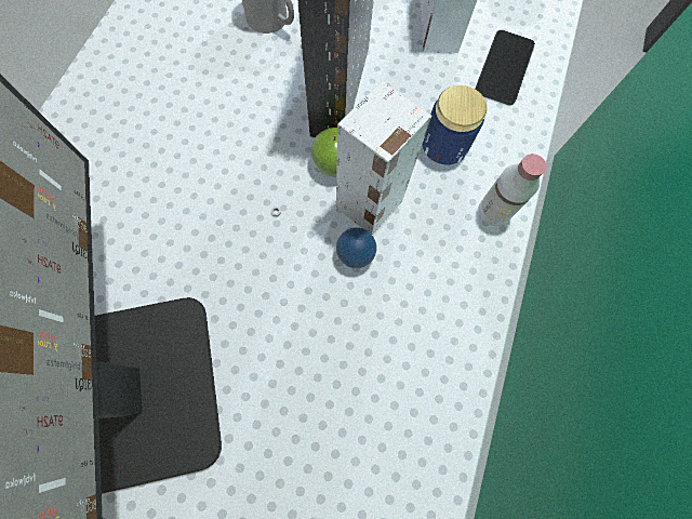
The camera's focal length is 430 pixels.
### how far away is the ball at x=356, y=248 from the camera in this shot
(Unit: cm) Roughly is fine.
approx. 57 cm

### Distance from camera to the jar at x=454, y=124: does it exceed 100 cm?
no

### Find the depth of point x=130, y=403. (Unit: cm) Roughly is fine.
approx. 52 cm

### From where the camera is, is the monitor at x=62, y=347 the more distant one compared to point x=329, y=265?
no

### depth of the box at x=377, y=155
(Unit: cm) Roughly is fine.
approx. 44 cm

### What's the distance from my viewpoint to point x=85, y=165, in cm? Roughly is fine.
approx. 50 cm

